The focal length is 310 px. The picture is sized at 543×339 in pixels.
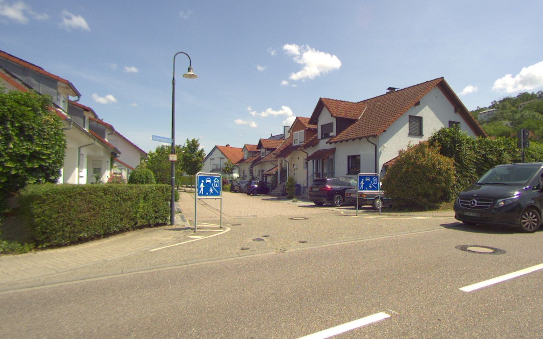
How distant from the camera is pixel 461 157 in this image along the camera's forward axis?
14662 millimetres

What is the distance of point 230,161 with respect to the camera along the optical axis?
51926mm

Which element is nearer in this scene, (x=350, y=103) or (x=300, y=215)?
(x=300, y=215)

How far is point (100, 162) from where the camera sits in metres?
25.2

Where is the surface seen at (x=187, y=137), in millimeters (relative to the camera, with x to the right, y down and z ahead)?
(-11366, -4131, 42462)

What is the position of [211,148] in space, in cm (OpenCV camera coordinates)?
(-1204, -401, 6319)

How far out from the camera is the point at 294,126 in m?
32.2

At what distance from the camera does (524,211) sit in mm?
7949

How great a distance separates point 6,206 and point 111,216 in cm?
200

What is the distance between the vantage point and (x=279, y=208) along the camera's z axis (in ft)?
50.0

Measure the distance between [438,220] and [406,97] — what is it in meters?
14.1

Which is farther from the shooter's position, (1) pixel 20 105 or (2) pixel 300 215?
(2) pixel 300 215

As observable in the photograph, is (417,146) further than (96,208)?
Yes

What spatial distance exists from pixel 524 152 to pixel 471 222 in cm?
1175

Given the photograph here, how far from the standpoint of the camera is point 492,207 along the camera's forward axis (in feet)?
27.1

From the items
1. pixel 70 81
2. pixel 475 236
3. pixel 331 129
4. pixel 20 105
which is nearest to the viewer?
pixel 20 105

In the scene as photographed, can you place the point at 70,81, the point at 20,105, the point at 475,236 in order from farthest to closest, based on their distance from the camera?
the point at 70,81, the point at 475,236, the point at 20,105

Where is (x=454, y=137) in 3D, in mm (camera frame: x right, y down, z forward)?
(8452, -1420, 14324)

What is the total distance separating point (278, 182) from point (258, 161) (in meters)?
14.0

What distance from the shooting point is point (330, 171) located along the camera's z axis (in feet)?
79.7

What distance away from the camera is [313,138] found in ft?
86.2

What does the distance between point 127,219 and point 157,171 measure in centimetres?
1950

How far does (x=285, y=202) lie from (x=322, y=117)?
947cm
